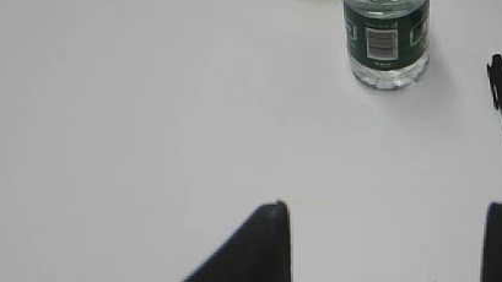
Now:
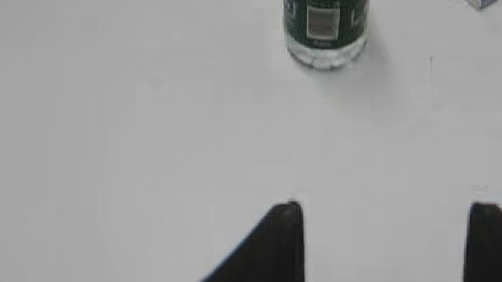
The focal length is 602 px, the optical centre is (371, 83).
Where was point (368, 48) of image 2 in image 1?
[431, 68]
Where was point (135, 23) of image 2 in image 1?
[214, 54]
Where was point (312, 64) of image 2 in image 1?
[375, 84]
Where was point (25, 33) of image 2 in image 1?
[118, 66]
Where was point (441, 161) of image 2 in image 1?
out of view
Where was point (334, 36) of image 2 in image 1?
[394, 56]
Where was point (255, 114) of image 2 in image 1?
[322, 135]
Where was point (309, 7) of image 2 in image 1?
[368, 30]
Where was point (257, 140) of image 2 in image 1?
[323, 159]
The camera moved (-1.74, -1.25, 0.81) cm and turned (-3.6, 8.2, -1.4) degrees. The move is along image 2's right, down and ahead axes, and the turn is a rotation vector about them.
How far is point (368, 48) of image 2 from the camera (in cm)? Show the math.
Match in image 1: (431, 68)
Lens distortion: small
Corrected for the turn = (431, 68) rotated by (3.6, -8.2, 1.4) degrees = (345, 31)
Disparity in x = 345 − 368 = -23 px
Pixels from centre = 345 − 371 = -26 px
Depth = (focal length × move right − pixels from centre × move ahead) ÷ disparity = (602 × (-1.74) − (-26) × 0.81) ÷ (-23) = (-1047.48 − (-21.06)) ÷ (-23) = -1026.42 ÷ (-23) = 44.6 cm
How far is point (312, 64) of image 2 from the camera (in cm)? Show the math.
Match in image 1: (375, 84)
Lens distortion: small
Corrected for the turn = (375, 84) rotated by (3.6, -8.2, 1.4) degrees = (289, 45)
Disparity in x = 289 − 312 = -23 px
Pixels from centre = 289 − 371 = -82 px
Depth = (focal length × move right − pixels from centre × move ahead) ÷ disparity = (602 × (-1.74) − (-82) × 0.81) ÷ (-23) = (-1047.48 − (-66.42)) ÷ (-23) = -981.06 ÷ (-23) = 42.7 cm
